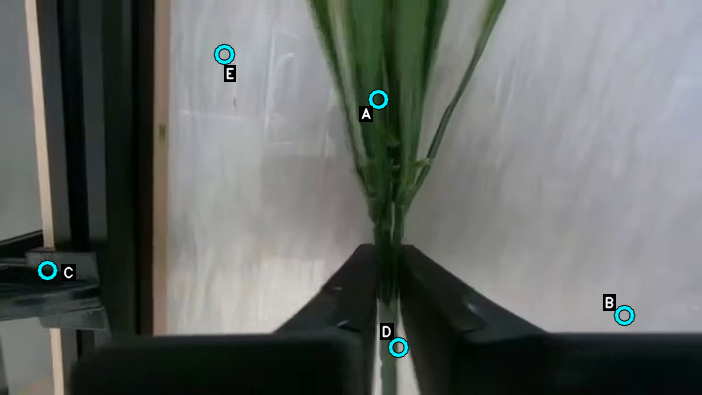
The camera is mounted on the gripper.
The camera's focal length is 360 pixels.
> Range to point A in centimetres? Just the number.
9.1
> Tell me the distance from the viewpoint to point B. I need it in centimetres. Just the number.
10.4
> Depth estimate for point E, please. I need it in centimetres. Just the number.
10.8
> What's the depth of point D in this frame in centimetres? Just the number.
11.0
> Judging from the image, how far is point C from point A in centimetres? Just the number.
10.9
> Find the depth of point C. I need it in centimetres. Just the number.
10.5
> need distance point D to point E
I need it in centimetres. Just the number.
10.5
